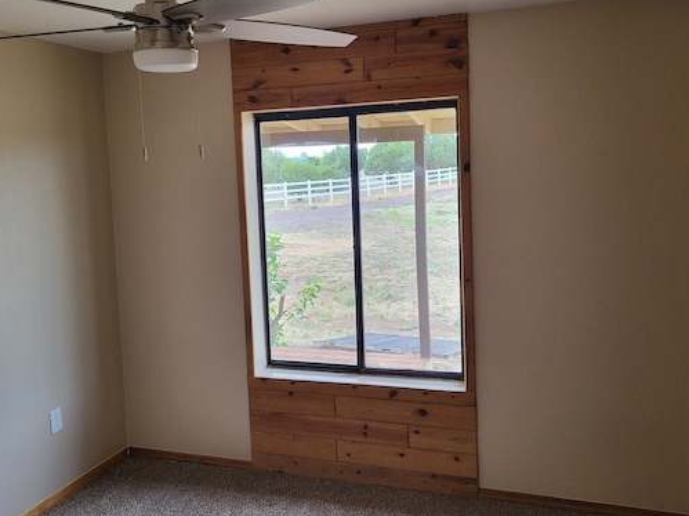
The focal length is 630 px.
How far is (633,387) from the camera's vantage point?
295cm

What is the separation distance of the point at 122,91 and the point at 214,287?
125cm

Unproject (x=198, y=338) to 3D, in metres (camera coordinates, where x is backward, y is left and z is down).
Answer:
(-3.64, 0.84, 0.46)

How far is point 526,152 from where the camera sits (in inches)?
117

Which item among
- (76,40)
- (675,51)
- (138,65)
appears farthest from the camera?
(76,40)

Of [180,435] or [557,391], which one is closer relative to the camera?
[557,391]

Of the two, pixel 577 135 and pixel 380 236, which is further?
pixel 380 236

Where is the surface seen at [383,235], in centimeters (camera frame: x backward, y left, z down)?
(-343, -21, -12)

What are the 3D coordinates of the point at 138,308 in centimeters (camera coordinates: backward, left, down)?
(-373, 121, 30)

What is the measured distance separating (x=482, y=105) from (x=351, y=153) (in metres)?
0.74

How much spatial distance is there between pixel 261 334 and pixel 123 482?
110cm

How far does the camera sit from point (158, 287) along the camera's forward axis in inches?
145

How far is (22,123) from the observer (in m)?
3.08

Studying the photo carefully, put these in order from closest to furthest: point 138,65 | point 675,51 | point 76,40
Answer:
point 138,65 < point 675,51 < point 76,40

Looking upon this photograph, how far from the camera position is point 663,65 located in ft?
9.05

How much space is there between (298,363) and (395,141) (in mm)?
1369

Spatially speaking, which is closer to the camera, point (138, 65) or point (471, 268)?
point (138, 65)

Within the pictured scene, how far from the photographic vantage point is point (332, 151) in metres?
3.45

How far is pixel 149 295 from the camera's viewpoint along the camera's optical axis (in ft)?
12.1

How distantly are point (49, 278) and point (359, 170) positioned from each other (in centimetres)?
172

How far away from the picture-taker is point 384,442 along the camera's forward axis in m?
3.36

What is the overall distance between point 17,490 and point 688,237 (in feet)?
10.9

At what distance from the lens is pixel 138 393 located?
3.81m
